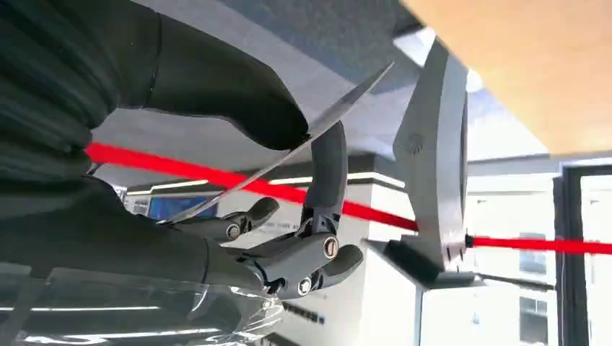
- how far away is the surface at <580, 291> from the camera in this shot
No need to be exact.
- 266 cm
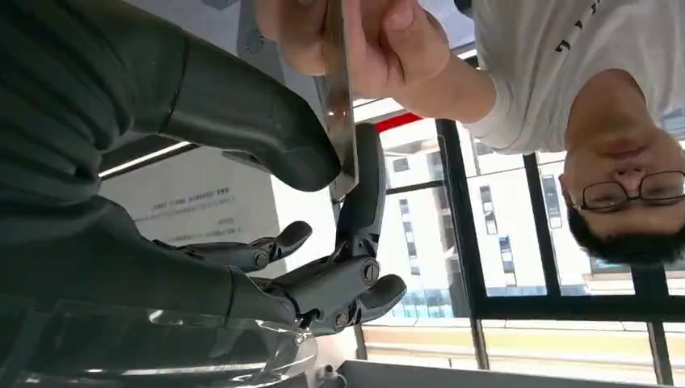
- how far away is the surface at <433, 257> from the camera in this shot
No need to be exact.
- 382 cm
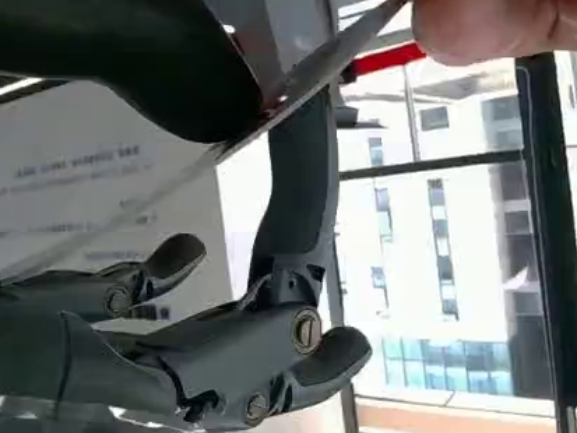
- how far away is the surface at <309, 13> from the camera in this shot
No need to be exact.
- 131 cm
